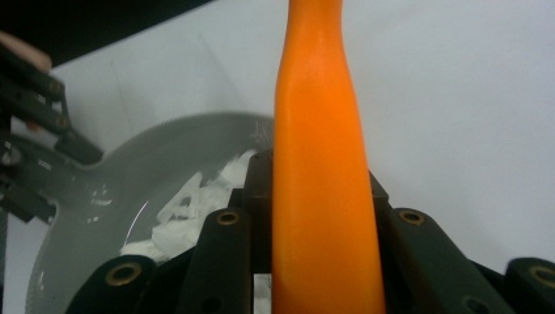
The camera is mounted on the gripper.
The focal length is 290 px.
camera-to-orange handle seen at (x=321, y=162) distance = 7.6 cm.
camera-to-point at (x=248, y=38) distance = 27.4 cm.
camera-to-point at (x=198, y=102) distance = 24.2 cm.
camera-to-point at (x=132, y=25) distance = 32.7 cm.
camera-to-point at (x=257, y=257) distance = 7.7 cm.
camera-to-point at (x=244, y=66) distance = 25.6 cm.
